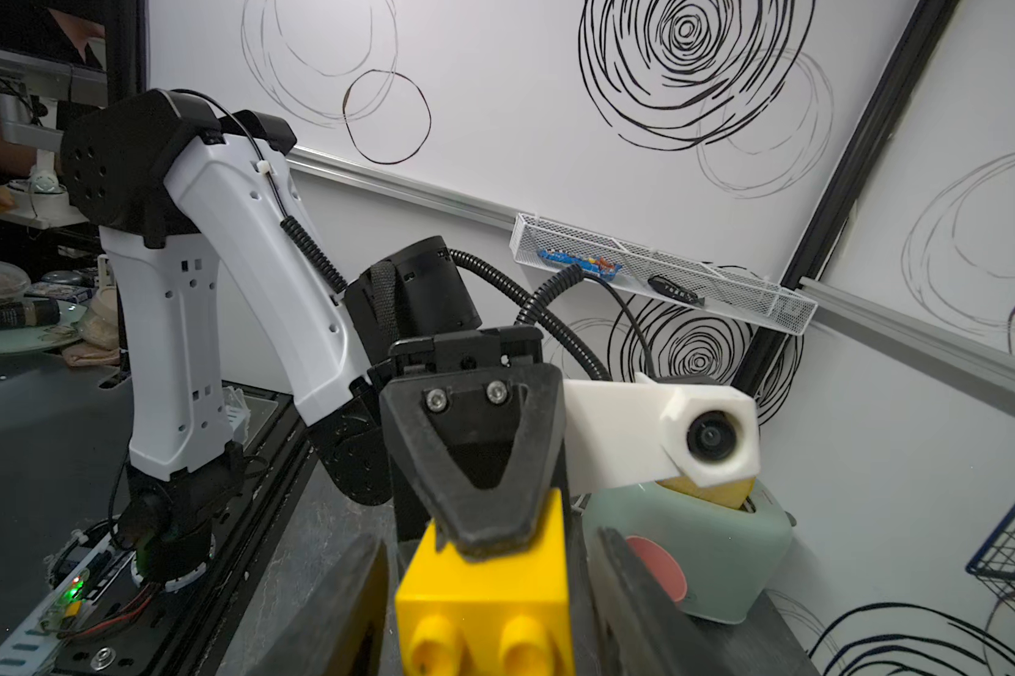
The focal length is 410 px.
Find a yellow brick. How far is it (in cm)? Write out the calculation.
Pixel: (483, 590)
Edge pixels: (395, 599), (567, 586)
Span in pixels = sqrt((567 - 395)**2 + (599 - 586)**2) = 172 px
Real span ~ 3.1 cm
Distance = focal length * real span / span in pixels = 410 * 3.1 / 172 = 7.4 cm
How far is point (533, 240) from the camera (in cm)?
56.8
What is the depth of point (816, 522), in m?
0.602
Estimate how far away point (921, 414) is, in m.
0.507
